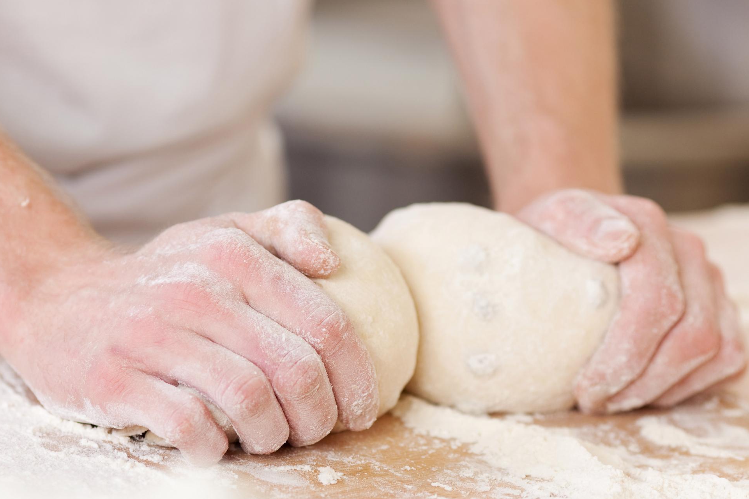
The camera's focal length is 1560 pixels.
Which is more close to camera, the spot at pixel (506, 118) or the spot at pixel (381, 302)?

spot at pixel (381, 302)

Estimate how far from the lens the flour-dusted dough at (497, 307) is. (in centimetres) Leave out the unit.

63.6

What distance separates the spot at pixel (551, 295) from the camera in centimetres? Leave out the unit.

63.4

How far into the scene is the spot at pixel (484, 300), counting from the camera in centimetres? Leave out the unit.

63.6

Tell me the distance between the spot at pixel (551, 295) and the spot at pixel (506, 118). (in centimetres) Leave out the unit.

15.9

